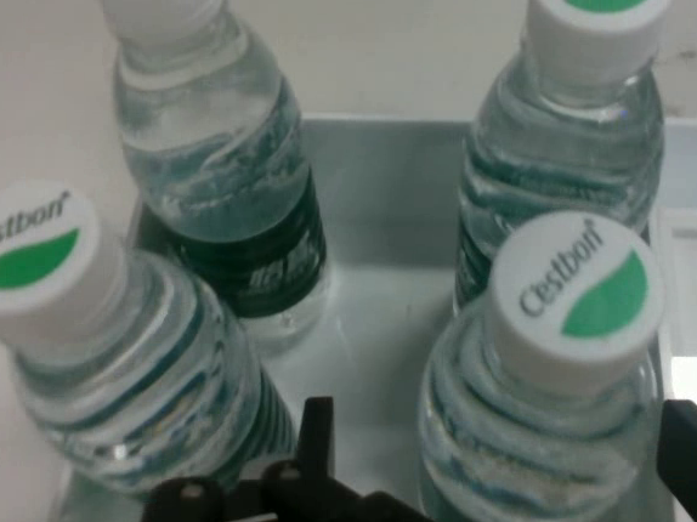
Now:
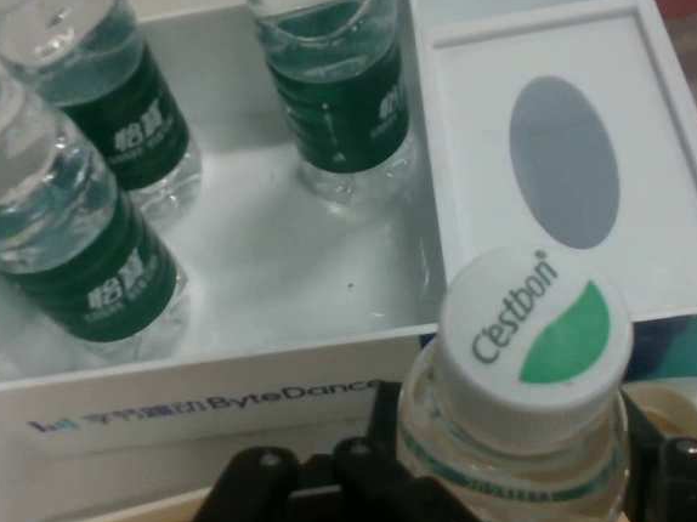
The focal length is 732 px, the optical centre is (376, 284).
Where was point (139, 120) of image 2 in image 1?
[283, 258]
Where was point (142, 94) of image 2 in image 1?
[296, 230]
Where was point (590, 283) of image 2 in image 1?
moved
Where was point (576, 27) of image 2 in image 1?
out of view
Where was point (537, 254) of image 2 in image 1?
moved
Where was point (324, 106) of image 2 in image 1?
hidden
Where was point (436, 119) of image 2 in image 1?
[673, 345]
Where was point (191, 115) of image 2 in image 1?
[323, 212]
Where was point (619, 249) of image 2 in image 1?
out of view
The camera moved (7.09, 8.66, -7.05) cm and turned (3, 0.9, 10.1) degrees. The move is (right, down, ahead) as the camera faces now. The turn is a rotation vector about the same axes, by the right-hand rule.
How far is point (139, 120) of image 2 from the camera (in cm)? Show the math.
In image 1: (283, 258)
Lens distortion: small
Corrected for the turn = (283, 258) rotated by (-3, -0.9, -10.1) degrees = (272, 314)
Shift in y = 314 - 120 = 194 px
Pixels from centre = 314 - 284 = 30 px
Depth = (focal length · move down - pixels from centre · move ahead) / shift = (732 · 8.66 - 30 · (-7.05)) / 194 = (6339.12 - (-211.5)) / 194 = 6550.62 / 194 = 33.8 cm
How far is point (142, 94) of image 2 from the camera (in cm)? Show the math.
In image 1: (296, 230)
Lens distortion: small
Corrected for the turn = (296, 230) rotated by (-3, -0.9, -10.1) degrees = (280, 284)
Shift in y = 284 - 94 = 190 px
Pixels from centre = 284 - 284 = 0 px
Depth = (focal length · move down - pixels from centre · move ahead) / shift = (732 · 8.66 - 0 · (-7.05)) / 190 = (6339.12 - 0) / 190 = 6339.12 / 190 = 33.4 cm
